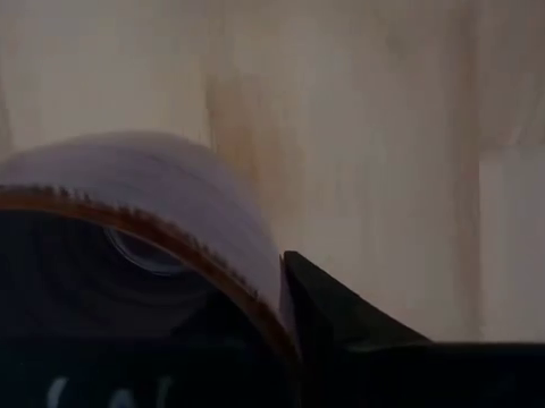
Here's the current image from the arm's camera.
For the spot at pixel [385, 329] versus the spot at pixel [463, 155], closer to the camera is the spot at pixel [385, 329].
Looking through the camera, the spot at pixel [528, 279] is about 22 centimeters away.
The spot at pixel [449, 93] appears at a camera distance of 20 centimeters.
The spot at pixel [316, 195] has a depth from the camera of 21 centimeters.
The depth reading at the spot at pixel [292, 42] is 19 centimeters.
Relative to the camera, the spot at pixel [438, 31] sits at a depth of 19 centimeters.
